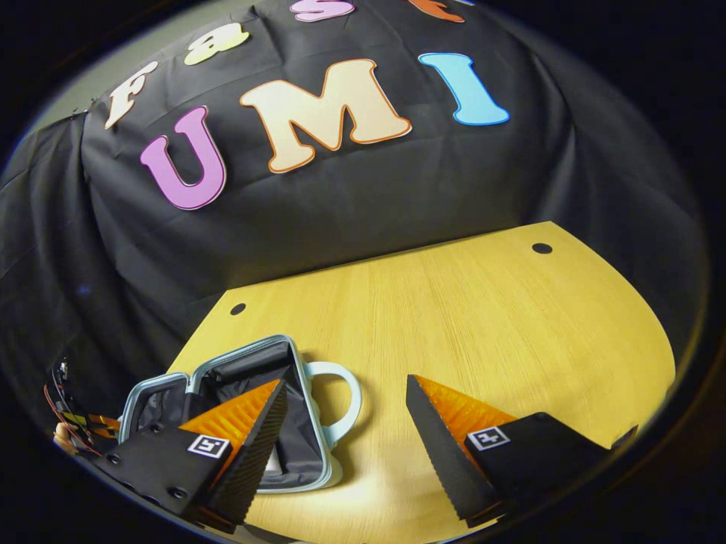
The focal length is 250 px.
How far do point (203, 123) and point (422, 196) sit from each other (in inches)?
25.78

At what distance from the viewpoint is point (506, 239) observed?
2.083ft

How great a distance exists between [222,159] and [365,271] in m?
0.539

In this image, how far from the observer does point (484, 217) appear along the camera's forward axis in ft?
2.123

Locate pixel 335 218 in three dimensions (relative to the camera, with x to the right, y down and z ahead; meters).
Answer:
(-0.072, -0.163, 0.631)

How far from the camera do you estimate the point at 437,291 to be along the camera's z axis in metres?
0.522

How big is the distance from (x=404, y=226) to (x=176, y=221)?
693 millimetres

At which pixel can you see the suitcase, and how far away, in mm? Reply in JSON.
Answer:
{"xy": [237, 371], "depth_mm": 368}

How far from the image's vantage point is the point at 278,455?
0.232 metres

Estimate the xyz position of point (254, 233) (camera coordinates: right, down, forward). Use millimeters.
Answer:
(-306, -128, 631)

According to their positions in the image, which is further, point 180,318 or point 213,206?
point 180,318

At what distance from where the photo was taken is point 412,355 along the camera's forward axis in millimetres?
387

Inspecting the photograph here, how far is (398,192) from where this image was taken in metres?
0.599

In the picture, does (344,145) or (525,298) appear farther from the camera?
(344,145)

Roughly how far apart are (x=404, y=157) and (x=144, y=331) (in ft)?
3.964

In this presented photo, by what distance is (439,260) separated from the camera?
2.066ft

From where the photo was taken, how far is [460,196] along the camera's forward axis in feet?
1.995

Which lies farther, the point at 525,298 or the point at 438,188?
the point at 438,188
